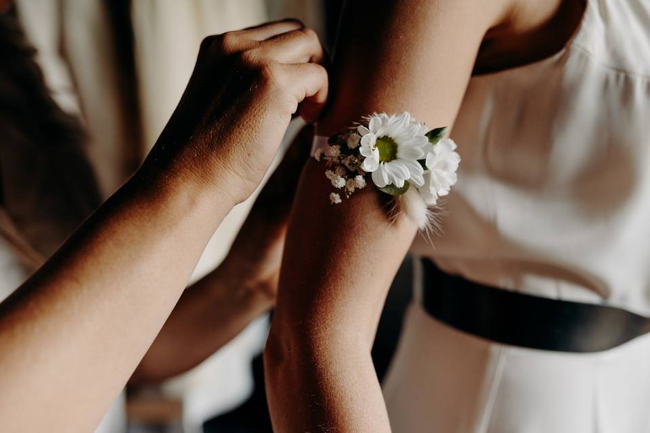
Could you tell me how long the floral bracelet at (392, 163) is in the real world?
Options: 10.0 cm | 4.6 cm | 1.0 cm | 2.2 cm
=> 10.0 cm
